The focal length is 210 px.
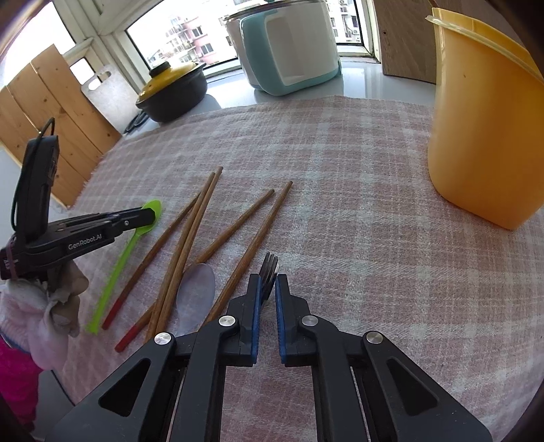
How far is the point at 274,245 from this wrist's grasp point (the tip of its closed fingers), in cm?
3.4

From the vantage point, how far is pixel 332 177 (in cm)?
17.0

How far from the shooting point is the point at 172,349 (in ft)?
0.197

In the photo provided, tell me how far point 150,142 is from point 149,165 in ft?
0.303

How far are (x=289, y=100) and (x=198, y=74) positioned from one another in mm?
216

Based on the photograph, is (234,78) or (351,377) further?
(234,78)

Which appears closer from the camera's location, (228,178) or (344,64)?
(228,178)

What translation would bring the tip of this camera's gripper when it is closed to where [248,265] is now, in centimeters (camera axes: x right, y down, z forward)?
(-1.6, -0.7, 2.3)

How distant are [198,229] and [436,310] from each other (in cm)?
20.1

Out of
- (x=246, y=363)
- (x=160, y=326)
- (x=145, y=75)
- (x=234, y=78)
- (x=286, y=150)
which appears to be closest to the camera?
(x=246, y=363)

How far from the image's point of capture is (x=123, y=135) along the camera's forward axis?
0.476 meters

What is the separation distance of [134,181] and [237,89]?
255 mm

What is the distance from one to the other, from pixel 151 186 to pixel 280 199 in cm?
19.0

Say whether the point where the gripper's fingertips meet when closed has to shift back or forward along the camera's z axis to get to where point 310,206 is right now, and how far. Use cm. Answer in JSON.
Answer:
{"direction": "forward", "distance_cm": 3.3}

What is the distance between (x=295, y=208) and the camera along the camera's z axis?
0.166 metres

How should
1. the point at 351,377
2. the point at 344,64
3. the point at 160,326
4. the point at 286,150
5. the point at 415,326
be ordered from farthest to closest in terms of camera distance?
1. the point at 344,64
2. the point at 286,150
3. the point at 160,326
4. the point at 415,326
5. the point at 351,377

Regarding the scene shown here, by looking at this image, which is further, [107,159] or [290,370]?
[107,159]

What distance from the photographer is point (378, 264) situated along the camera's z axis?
12.5 cm

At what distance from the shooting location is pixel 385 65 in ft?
0.778

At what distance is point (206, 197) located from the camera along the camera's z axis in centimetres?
18.6

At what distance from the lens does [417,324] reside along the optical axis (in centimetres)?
9.6

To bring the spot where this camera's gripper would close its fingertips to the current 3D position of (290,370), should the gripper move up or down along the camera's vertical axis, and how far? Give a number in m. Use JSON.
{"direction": "down", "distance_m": 0.054}

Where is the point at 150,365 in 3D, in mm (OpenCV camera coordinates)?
(-39, 46, 49)

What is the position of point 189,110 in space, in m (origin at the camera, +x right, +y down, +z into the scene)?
(-0.164, -0.241, 0.365)

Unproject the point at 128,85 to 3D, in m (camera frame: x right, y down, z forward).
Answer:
(-0.446, -0.449, 0.441)

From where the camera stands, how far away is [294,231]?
6.13 inches

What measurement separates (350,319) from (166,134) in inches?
15.45
